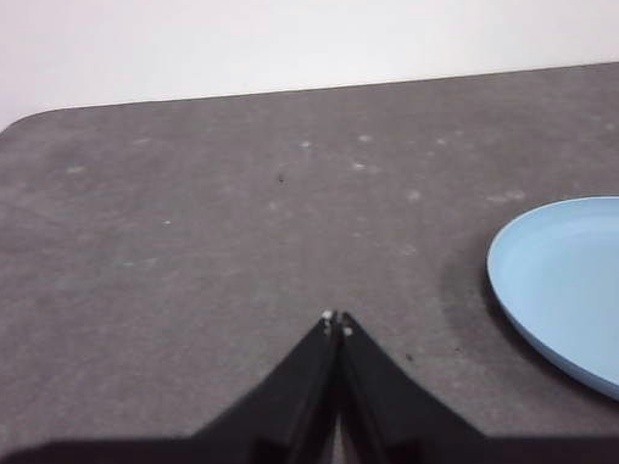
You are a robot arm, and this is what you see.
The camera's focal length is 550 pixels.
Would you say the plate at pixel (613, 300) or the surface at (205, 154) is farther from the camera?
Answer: surface at (205, 154)
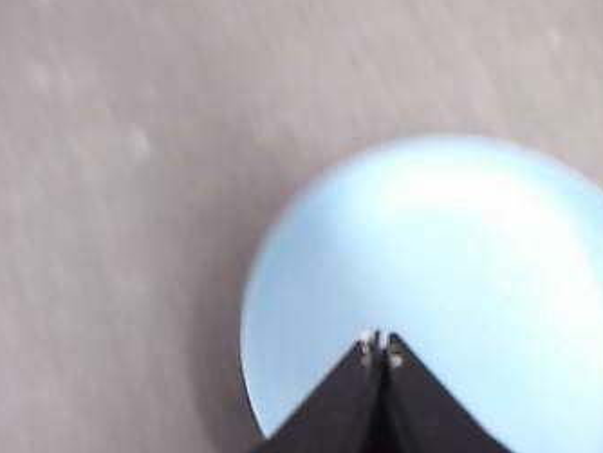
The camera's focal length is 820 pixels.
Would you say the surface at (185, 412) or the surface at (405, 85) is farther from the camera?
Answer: surface at (405, 85)
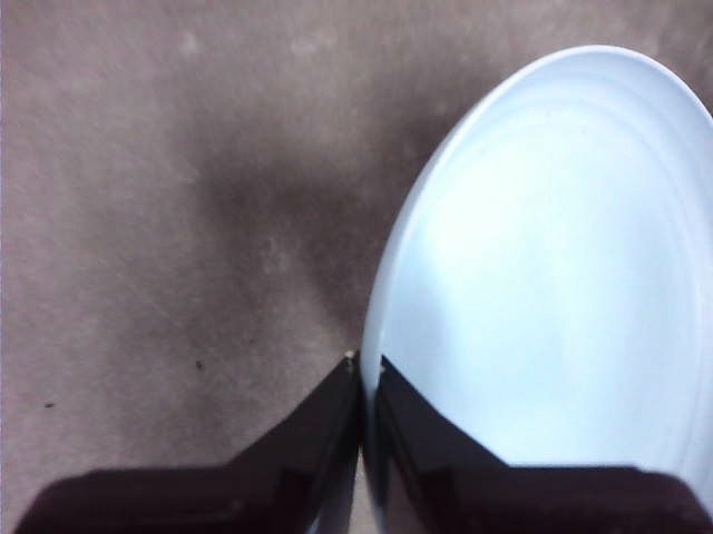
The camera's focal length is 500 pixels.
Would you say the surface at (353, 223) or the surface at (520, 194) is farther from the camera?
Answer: surface at (353, 223)
